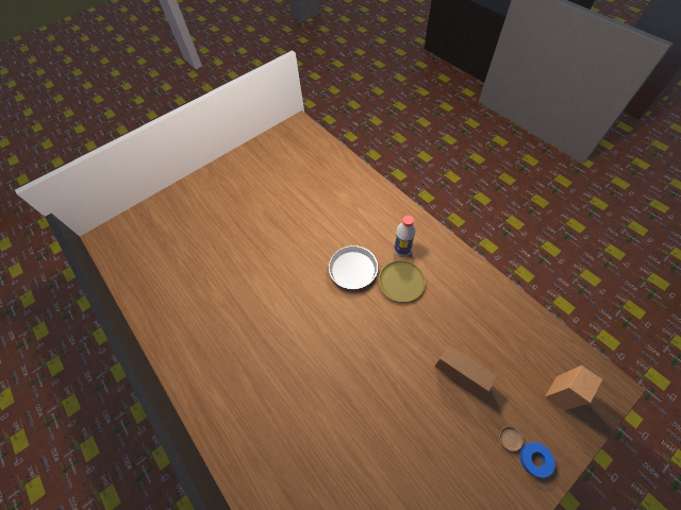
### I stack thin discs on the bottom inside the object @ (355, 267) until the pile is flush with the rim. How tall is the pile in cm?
Around 2.1 cm.

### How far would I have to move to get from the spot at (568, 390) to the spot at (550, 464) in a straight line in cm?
Around 17.9 cm.

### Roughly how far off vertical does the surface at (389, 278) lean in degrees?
Around 90°.

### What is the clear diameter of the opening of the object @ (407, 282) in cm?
Around 13.3 cm.

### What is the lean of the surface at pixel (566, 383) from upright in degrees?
Around 1°.

